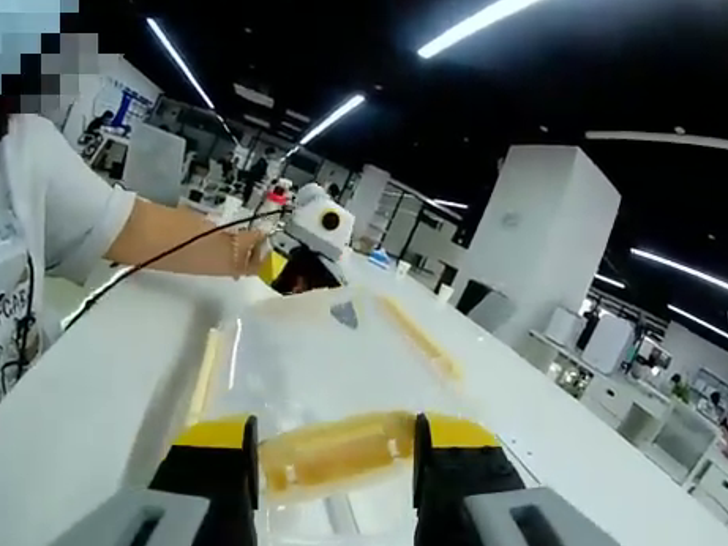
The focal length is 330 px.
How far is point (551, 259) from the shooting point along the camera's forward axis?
2794mm

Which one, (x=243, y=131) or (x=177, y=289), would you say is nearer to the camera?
(x=177, y=289)

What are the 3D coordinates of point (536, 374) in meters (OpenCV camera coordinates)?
(0.589, 0.341, 0.988)

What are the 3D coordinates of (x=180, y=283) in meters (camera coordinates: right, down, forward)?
(-0.293, 0.016, 0.478)

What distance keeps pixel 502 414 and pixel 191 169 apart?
18.737 feet

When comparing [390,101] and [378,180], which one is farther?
[378,180]

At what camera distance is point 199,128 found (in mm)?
4797

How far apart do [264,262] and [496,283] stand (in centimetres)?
309.6

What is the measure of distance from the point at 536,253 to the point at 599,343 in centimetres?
110.2

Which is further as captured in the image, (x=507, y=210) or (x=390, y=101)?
(x=390, y=101)

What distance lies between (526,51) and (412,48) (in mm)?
1122

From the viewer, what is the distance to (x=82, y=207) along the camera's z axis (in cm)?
27.7

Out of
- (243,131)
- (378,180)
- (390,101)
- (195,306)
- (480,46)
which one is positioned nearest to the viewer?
(195,306)

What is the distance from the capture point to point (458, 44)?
2.34 m

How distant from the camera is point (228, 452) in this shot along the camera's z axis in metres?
0.08

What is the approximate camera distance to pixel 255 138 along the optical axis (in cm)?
517.9

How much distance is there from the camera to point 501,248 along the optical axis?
10.692 ft

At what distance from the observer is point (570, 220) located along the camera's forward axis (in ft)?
9.05

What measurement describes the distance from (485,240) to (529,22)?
2344 millimetres

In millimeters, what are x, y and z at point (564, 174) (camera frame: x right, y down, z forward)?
(1960, -947, 2714)

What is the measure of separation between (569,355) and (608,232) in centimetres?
185.8

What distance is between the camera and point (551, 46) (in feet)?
5.85

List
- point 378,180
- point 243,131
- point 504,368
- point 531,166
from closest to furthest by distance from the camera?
point 504,368
point 531,166
point 243,131
point 378,180
